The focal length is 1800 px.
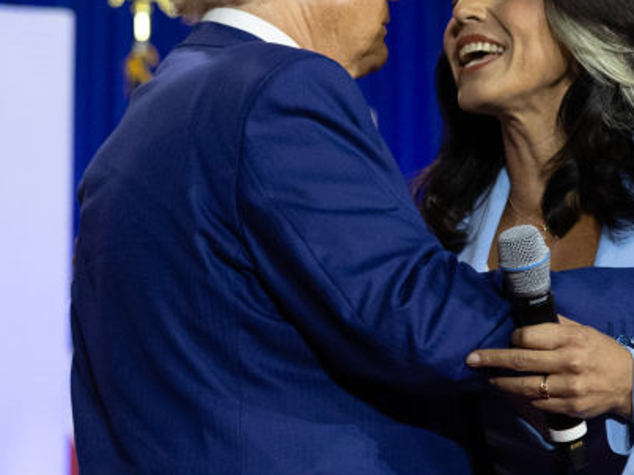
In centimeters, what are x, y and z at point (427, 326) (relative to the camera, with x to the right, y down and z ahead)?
(10, 8, 165)

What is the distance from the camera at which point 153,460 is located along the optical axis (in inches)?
66.7

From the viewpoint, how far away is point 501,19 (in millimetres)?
2144

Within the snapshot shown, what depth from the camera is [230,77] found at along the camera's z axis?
5.75ft

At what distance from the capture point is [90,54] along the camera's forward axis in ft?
22.3

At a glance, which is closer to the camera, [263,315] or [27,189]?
[263,315]

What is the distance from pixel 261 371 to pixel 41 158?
3730 millimetres

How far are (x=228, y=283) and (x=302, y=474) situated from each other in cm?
20

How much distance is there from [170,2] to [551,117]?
48 centimetres

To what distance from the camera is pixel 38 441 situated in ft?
17.1

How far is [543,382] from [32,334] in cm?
376

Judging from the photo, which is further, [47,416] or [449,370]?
[47,416]

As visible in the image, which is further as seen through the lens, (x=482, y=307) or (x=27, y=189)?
(x=27, y=189)

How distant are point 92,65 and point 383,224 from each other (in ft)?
17.1

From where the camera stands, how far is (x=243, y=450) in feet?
5.40

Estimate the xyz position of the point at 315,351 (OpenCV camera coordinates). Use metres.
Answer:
(0.00, 0.11, 1.71)

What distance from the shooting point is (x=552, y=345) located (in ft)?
5.47

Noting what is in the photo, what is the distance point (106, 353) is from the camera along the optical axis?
5.79ft

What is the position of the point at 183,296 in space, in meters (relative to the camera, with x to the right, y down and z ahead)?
(-0.13, 0.06, 1.72)

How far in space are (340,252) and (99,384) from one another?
0.29m

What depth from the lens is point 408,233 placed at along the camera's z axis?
1714mm
